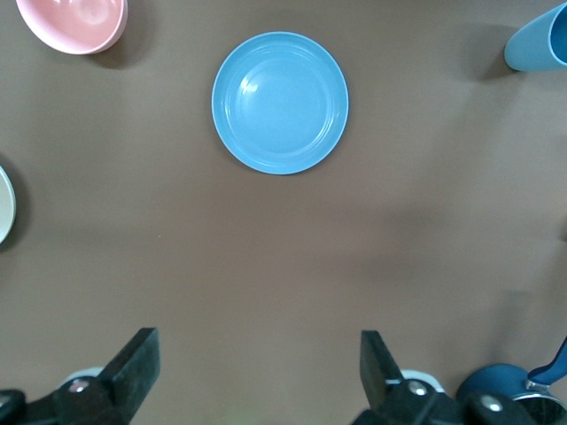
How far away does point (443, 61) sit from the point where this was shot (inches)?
20.0 inches
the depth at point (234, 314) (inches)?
23.8 inches
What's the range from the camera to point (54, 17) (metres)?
0.470 metres
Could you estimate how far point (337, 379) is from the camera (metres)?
0.641 metres
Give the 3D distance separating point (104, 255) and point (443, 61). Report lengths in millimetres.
623 millimetres
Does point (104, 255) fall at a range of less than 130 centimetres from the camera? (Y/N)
Y
